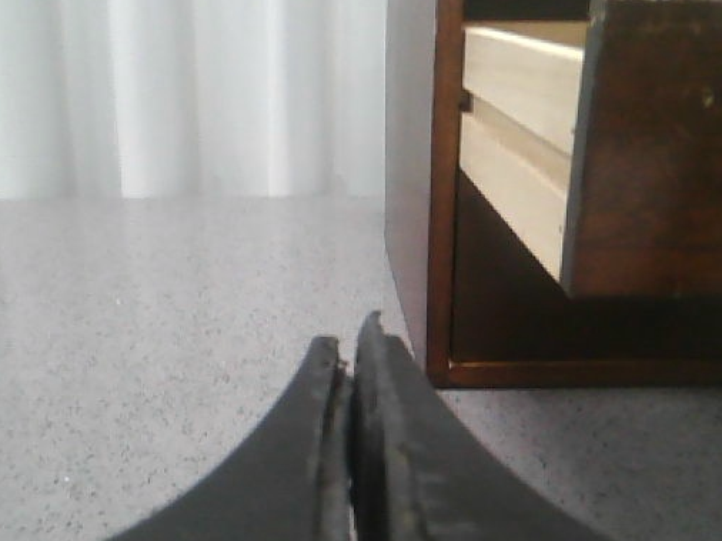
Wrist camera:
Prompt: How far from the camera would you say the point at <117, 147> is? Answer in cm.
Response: 75.0

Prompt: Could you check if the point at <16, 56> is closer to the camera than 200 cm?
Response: Yes

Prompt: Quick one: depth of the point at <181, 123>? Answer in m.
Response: 0.746

